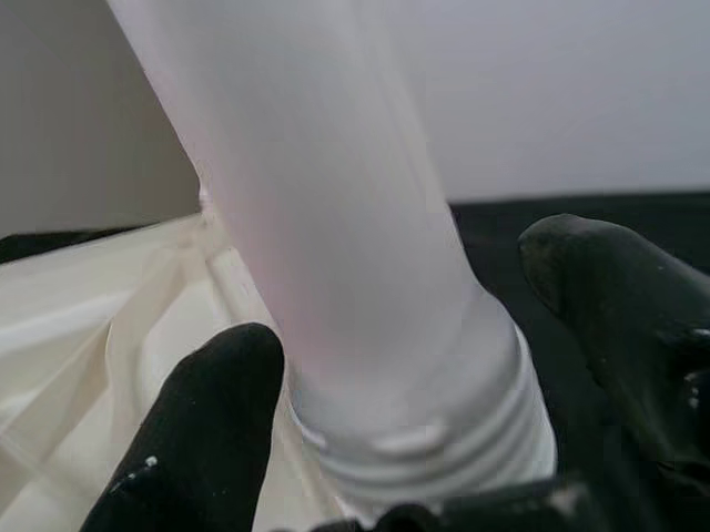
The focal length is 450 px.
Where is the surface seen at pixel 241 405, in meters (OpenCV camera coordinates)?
(-0.020, 0.026, 0.079)

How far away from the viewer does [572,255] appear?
79mm

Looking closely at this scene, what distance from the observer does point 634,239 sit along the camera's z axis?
8.3cm

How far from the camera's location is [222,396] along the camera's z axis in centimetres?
7.8

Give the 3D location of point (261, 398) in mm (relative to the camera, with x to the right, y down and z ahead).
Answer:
(-17, 25, 80)

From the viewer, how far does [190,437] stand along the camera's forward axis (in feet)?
0.229

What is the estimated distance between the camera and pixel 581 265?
0.077 metres

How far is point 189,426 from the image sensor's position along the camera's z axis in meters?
0.071

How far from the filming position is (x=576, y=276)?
7.9 centimetres

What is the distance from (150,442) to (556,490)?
5.7cm

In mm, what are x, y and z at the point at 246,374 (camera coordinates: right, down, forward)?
(-19, 20, 79)

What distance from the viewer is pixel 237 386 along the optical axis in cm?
7.9

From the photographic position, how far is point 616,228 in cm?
8.8
